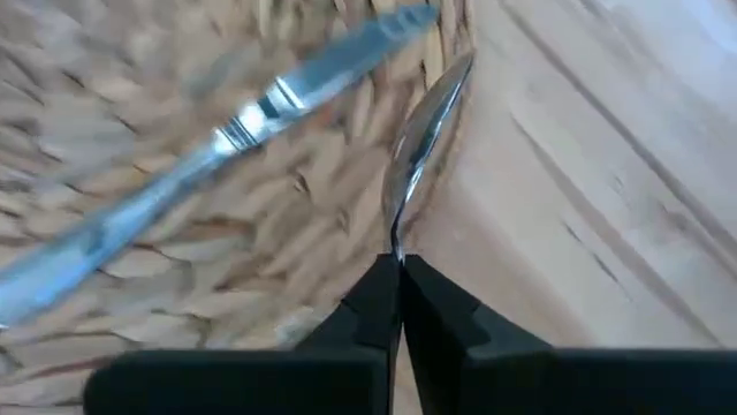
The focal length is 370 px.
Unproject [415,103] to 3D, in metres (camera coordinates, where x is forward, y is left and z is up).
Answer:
(0.173, -0.022, 0.048)

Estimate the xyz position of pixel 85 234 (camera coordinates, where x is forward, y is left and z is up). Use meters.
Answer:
(0.146, 0.111, -0.010)

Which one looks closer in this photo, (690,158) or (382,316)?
(382,316)

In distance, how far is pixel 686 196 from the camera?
0.594 feet

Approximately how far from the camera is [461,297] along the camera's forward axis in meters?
0.075

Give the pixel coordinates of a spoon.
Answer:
(425, 130)

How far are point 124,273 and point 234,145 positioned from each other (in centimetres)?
6.6

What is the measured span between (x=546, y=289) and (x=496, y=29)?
130 millimetres

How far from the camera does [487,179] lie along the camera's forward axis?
17.3 centimetres

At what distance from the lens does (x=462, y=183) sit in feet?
0.561

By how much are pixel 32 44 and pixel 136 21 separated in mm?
43

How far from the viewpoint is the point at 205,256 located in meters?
0.148

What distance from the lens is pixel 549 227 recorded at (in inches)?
6.74

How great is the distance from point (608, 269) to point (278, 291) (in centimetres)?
14.8

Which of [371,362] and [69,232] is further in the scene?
[69,232]

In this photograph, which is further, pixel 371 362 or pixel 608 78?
pixel 608 78

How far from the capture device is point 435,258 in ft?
0.542

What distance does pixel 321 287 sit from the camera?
6.12 inches
